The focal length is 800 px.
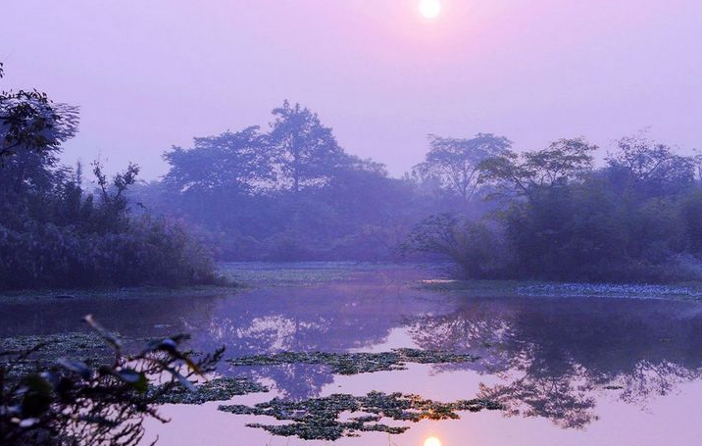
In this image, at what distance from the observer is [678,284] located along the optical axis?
2874 centimetres

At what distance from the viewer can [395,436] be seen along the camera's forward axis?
354 inches

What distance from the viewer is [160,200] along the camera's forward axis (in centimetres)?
6523

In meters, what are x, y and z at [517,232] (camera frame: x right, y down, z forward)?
(7.04, 0.42, 33.53)

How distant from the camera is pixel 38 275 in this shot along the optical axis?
26959mm

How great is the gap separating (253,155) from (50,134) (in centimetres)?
3474

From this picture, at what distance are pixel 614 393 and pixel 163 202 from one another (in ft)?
185

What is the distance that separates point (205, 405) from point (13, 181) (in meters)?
22.1

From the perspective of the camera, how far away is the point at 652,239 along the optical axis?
3273 cm

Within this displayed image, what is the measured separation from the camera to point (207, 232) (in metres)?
52.6

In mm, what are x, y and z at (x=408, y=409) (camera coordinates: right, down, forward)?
(745, 2412, 10334)

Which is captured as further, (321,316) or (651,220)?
(651,220)

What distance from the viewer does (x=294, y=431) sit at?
29.9 feet

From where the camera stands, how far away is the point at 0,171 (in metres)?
29.1

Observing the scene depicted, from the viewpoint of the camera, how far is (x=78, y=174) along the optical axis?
125ft

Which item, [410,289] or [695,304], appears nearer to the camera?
[695,304]

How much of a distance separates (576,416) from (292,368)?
5.42 meters

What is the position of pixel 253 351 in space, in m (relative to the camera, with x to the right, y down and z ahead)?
(-1.92, 2.54, 15.95)

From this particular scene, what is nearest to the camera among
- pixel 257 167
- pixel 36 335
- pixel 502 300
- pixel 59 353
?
pixel 59 353

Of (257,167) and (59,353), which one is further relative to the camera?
(257,167)

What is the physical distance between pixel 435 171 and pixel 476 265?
36.9m

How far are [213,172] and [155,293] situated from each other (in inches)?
1419

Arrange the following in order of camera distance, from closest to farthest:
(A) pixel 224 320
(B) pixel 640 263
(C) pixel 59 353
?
(C) pixel 59 353
(A) pixel 224 320
(B) pixel 640 263
